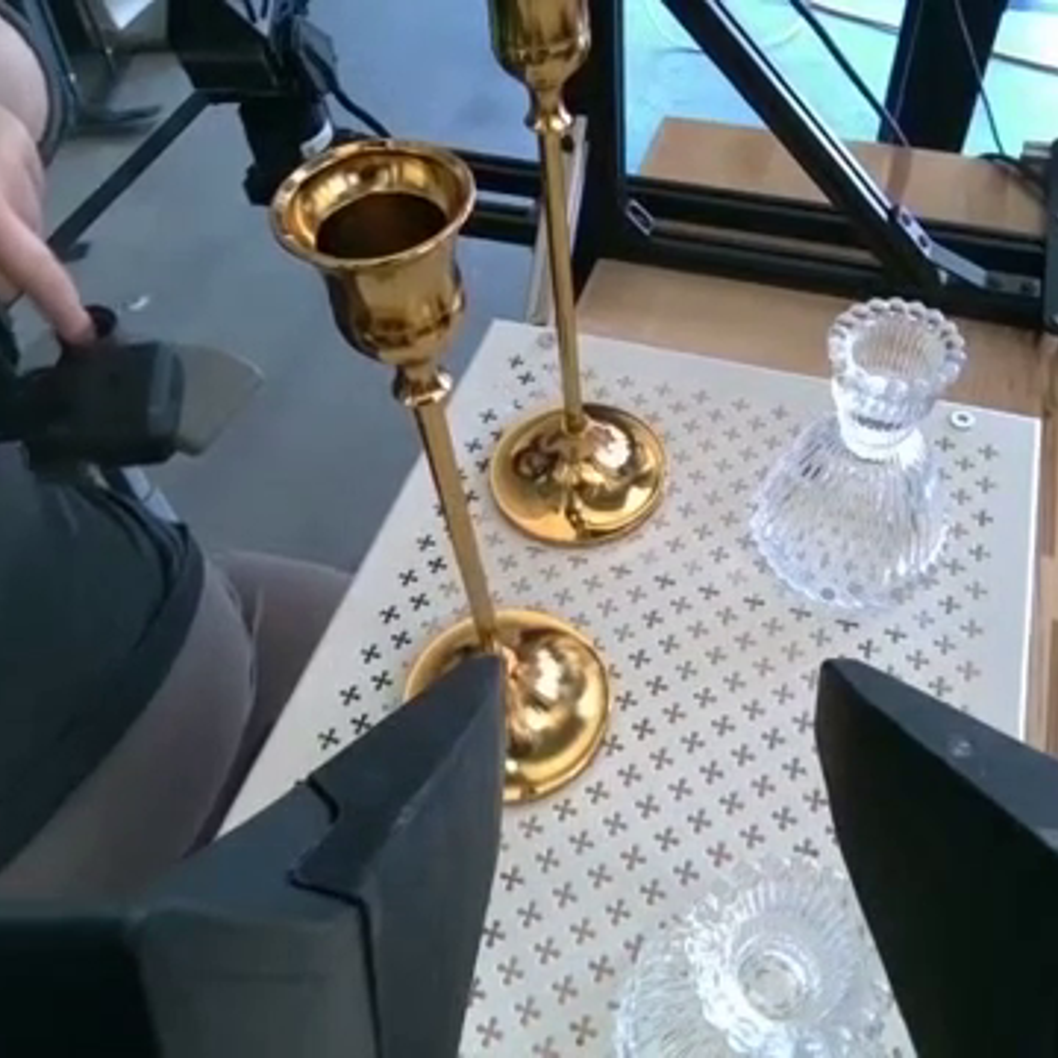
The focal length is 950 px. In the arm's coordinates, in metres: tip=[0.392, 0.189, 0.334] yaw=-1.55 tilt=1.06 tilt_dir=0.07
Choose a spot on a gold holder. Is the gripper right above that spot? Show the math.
Gold holder: pixel (371, 207)
Spot straight below the gripper: (689, 1048)
Offset right in the picture ≈ -0.047 m
Offset up in the picture ≈ 0.090 m
Picture right, in the arm's axes = (cos(yaw), sin(yaw)) = (cos(-1.55), sin(-1.55)) = (0.021, -1.000)
Picture up, in the arm's axes = (-sin(yaw), cos(yaw)) = (1.000, 0.021)
Move = offset right × picture right + offset up × picture up = -0.047 × (0.021, -1.000) + 0.090 × (1.000, 0.021) = (0.089, 0.049) m
Target = tip + move = (0.392, 0.189) + (0.089, 0.049) = (0.481, 0.238) m
Distance to move = √(0.089² + 0.049²) = 0.102 m
Lined up (within 0.02 m)? 0.102 ≥ 0.02, so no
